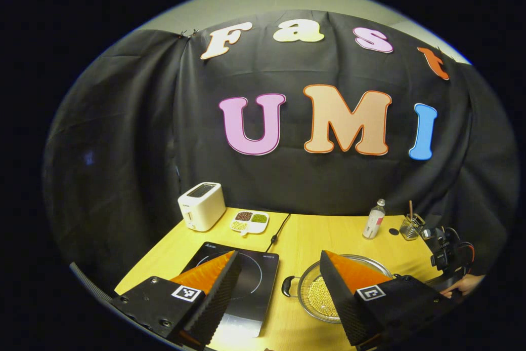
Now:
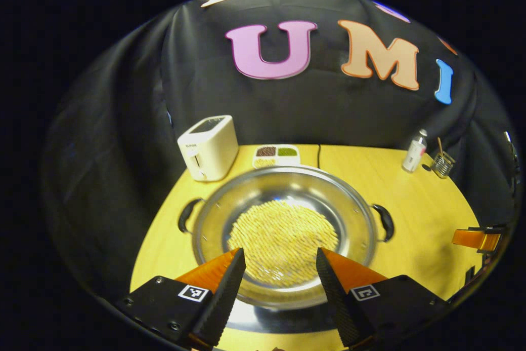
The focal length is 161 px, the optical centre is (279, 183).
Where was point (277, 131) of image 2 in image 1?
[256, 199]
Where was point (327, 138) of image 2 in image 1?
[298, 207]
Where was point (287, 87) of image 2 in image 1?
[264, 163]
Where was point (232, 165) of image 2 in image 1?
[216, 223]
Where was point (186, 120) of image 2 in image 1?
[190, 180]
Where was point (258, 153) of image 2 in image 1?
[237, 217]
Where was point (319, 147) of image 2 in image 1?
[288, 216]
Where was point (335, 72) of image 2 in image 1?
[301, 149]
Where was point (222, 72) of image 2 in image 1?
[218, 141]
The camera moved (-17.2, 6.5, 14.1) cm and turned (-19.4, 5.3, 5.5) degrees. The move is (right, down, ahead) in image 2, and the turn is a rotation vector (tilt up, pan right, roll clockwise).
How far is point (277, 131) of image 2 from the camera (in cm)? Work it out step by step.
Match in image 1: (256, 199)
Lens distortion: too large to triangulate
Estimated depth ≈ 57.9 cm
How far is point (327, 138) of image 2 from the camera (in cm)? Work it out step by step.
Match in image 1: (298, 207)
Lens distortion: too large to triangulate
Estimated depth ≈ 58.2 cm
